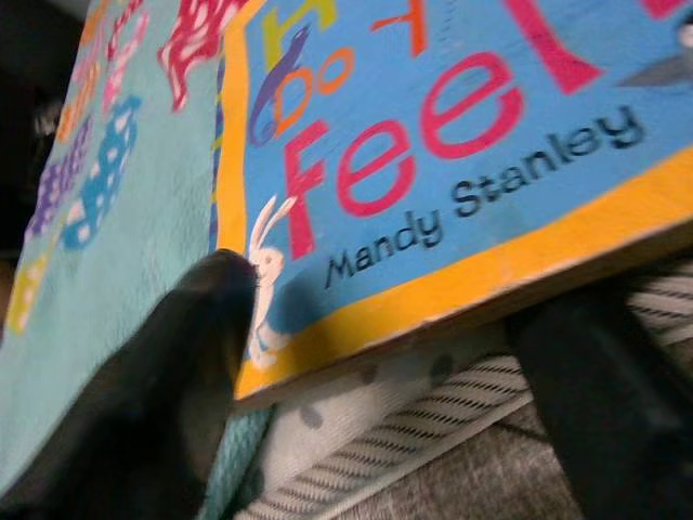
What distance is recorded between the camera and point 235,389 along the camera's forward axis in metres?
0.088

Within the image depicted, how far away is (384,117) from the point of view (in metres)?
0.112

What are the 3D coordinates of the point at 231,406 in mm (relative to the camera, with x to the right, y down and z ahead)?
(-22, 30, 86)

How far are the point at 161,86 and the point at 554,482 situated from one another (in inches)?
11.71

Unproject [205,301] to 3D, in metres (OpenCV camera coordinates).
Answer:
(-0.024, 0.008, 0.075)

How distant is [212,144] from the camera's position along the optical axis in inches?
7.50

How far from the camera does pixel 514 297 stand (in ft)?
0.250

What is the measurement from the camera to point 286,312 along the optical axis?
0.112 metres

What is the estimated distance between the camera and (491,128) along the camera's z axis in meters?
0.089

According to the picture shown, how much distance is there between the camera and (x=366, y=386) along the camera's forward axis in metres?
0.114

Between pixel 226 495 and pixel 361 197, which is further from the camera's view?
pixel 226 495

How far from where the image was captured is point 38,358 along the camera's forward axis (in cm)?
30.0

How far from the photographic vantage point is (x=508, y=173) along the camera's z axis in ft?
0.269

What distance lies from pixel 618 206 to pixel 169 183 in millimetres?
198

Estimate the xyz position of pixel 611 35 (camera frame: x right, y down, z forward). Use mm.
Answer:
(48, -40, 79)

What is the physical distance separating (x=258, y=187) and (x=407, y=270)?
0.073 meters

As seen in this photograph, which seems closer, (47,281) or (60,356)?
(60,356)

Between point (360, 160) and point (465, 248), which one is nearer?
point (465, 248)

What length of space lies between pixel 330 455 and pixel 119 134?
296 millimetres

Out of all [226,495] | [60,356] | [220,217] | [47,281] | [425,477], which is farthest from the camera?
[47,281]

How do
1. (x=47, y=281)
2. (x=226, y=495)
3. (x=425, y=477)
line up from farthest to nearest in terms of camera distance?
(x=47, y=281) → (x=226, y=495) → (x=425, y=477)

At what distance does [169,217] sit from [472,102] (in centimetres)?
15.2

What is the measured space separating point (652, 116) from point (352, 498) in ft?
0.330
